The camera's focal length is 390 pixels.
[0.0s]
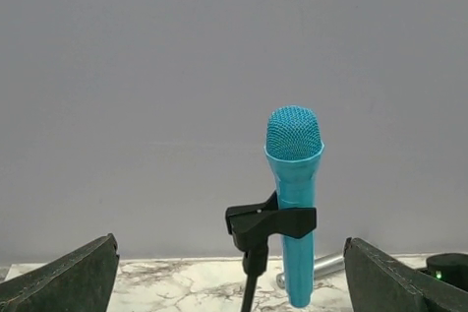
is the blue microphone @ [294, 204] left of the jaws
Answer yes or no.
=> no
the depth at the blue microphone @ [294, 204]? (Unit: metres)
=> 0.347 meters
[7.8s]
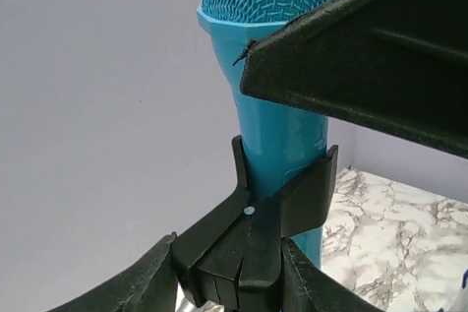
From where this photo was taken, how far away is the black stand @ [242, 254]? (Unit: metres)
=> 0.129 meters
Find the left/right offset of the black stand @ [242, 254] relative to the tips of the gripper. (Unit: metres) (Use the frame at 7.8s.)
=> 0.005 meters right
